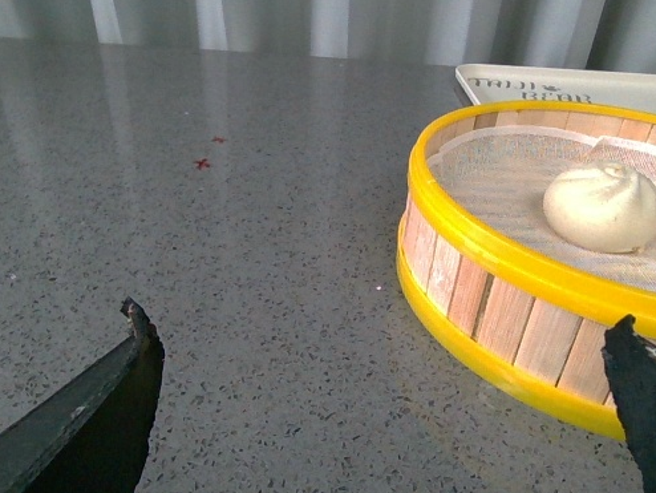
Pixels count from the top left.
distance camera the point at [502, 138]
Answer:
approximately 35.8 cm
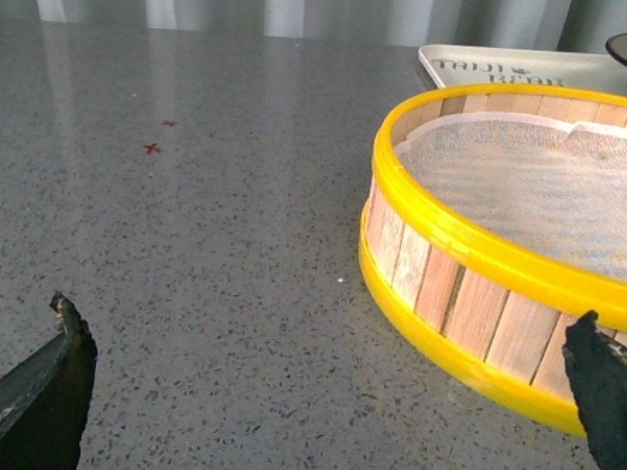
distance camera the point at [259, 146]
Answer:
approximately 42.6 cm
